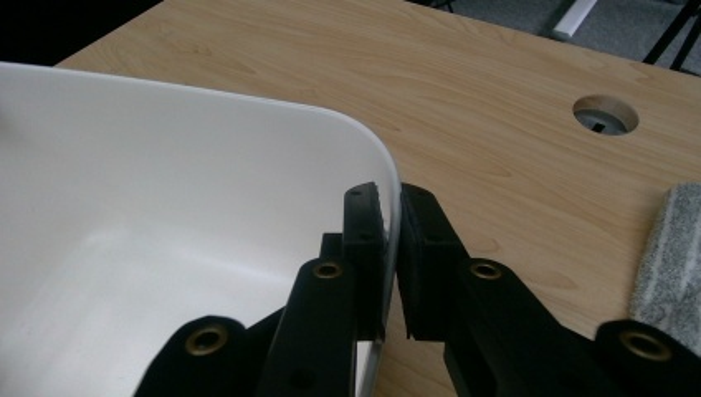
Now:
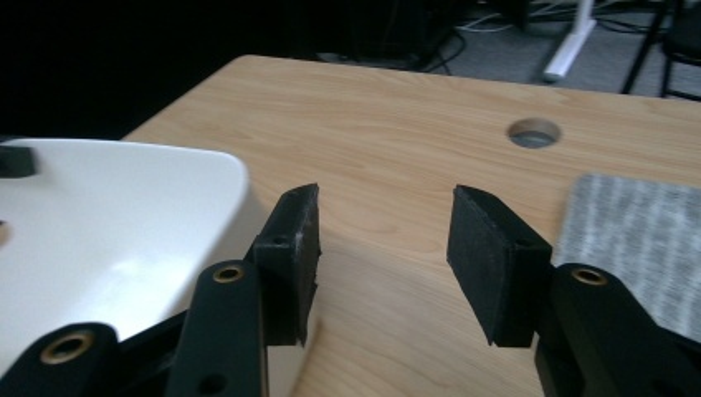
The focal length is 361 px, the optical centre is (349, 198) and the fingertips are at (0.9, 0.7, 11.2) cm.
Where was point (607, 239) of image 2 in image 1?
out of view
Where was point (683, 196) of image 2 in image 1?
out of view
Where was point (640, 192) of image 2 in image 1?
out of view
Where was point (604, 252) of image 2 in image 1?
out of view
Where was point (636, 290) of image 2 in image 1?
out of view
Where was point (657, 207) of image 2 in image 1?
out of view
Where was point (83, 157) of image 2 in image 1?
[45, 93]
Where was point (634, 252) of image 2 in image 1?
out of view
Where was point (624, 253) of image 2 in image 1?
out of view
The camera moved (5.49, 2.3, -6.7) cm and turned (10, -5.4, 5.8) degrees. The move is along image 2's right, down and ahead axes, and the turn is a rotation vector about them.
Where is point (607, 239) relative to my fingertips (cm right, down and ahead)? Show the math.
Same point in image 1: out of view, so can't triangulate
Depth ≈ 24.2 cm
Right of the camera ≈ 17.5 cm
Down from the camera ≈ 2.8 cm
From the fingertips = (right, down, depth) − fingertips = (17.5, 2.8, 24.2) − (0.9, 0.7, 11.2) = (16.6, 2.1, 13.0) cm
Between the fingers? no
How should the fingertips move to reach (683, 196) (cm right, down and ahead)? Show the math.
Same point in image 1: out of view, so can't triangulate
Depth ≈ 24.3 cm
Right of the camera ≈ 22.7 cm
Down from the camera ≈ -0.1 cm
From the fingertips = (right, down, depth) − fingertips = (22.7, -0.1, 24.3) − (0.9, 0.7, 11.2) = (21.8, -0.8, 13.1) cm
Between the fingers? no
